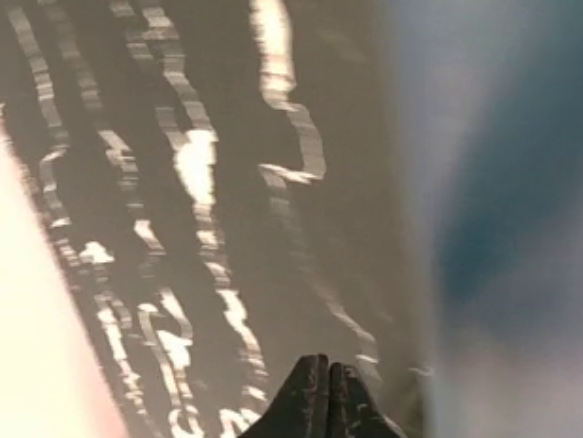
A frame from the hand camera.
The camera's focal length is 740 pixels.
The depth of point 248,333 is 25 cm.
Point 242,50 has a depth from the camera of 17 cm.
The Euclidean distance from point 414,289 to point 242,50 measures 7 cm.
